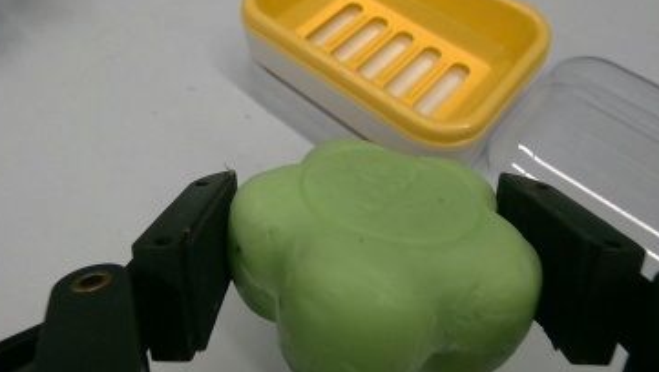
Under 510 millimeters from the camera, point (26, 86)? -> yes
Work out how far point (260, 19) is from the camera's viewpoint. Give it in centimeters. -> It's 18.0 centimeters away.
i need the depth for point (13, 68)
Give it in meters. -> Maybe 0.214 meters.
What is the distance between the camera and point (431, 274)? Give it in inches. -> The depth is 2.6 inches.
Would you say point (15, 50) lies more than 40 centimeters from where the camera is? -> no
